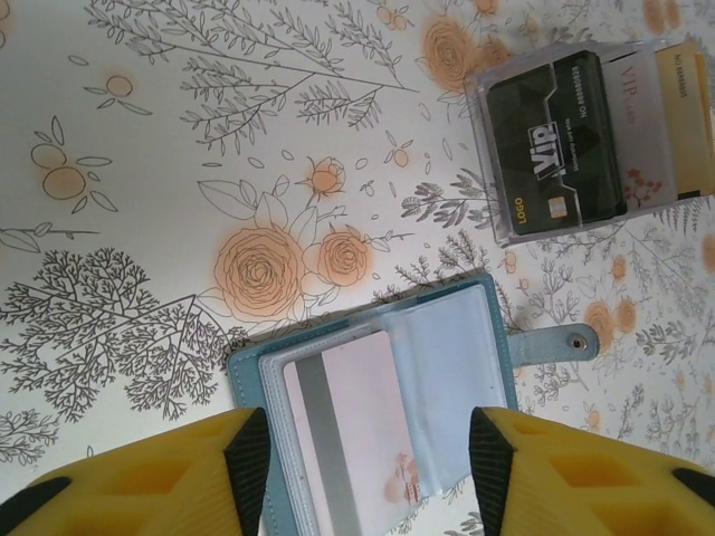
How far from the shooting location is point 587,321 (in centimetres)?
31.4

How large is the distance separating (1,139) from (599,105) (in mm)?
268

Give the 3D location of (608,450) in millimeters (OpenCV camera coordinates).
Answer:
(39, 29, 69)

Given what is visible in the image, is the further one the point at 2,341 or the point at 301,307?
the point at 301,307

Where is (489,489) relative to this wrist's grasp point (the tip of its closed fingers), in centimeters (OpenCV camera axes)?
(2.2, 0.7, -1.4)

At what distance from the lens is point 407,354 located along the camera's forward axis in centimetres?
21.3

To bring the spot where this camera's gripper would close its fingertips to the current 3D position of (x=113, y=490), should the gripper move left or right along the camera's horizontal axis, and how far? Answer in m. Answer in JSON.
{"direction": "left", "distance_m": 0.038}

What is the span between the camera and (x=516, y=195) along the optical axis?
0.847 ft

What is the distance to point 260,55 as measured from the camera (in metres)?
0.193

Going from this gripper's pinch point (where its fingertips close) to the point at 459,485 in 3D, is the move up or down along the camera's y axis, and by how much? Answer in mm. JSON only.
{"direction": "down", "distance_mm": 86}

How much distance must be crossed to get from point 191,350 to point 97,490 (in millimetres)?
115

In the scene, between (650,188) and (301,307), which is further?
(650,188)

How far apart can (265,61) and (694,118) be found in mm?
251

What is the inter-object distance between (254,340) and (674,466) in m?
0.152

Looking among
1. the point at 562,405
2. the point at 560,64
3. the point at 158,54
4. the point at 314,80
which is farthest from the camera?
the point at 562,405

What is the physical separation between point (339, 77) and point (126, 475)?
19.6 cm

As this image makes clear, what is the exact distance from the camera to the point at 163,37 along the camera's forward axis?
172 mm

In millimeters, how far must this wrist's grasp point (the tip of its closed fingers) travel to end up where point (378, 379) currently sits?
110

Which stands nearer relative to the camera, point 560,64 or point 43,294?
point 43,294

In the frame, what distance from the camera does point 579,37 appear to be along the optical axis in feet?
1.088

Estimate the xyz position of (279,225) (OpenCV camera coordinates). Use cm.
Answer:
(-3.6, -1.9, 19.4)

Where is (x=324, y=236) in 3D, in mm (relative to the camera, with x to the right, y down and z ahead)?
(-17, -15, 205)

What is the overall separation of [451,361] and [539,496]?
16.8 cm

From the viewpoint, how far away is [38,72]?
150mm

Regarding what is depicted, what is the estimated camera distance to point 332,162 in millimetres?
210

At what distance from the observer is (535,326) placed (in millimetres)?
284

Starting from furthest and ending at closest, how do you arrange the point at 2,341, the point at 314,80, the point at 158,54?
the point at 314,80, the point at 158,54, the point at 2,341
